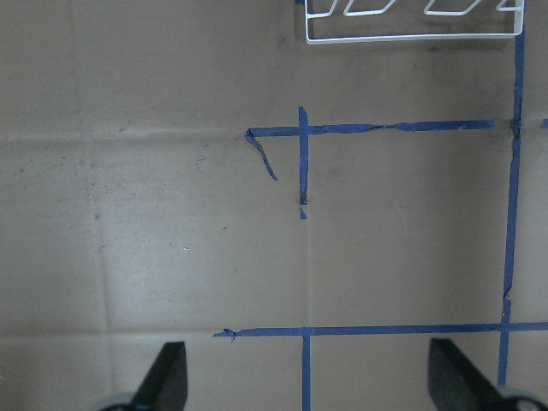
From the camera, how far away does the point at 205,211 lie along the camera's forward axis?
0.468m

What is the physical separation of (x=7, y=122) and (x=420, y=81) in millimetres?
473

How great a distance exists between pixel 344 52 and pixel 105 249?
0.359m

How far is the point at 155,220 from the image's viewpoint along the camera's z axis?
471mm

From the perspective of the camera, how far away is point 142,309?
48.8 cm

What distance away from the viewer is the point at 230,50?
1.450ft

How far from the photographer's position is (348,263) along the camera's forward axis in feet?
1.555

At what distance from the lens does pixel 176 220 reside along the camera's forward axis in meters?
0.471

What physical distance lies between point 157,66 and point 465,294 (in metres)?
0.446

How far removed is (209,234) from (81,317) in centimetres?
19.2

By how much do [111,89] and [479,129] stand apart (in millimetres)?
419

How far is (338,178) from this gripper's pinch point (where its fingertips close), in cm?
31.9

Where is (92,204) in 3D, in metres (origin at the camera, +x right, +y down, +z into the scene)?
(-0.216, -0.002, 0.470)

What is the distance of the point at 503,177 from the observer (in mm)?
456

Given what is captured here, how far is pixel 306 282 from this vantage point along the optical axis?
47.9 centimetres

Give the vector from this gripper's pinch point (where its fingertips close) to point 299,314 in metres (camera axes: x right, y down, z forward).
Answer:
(0.017, 0.075, 0.324)

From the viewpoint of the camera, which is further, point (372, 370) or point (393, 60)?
point (372, 370)

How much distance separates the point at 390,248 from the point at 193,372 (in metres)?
0.288

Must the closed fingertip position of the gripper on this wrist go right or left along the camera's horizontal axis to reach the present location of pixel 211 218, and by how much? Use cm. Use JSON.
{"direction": "left", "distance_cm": 8.8}

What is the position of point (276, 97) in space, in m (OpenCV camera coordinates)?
(0.000, -0.122, 0.448)

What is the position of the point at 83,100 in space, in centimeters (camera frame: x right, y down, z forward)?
(-21.9, -11.9, 45.2)

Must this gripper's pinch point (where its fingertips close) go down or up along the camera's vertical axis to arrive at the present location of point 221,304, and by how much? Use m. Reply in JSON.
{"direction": "down", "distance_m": 0.063}

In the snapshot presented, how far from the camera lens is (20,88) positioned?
0.452 metres

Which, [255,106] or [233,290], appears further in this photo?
[233,290]

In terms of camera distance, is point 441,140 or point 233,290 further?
point 233,290
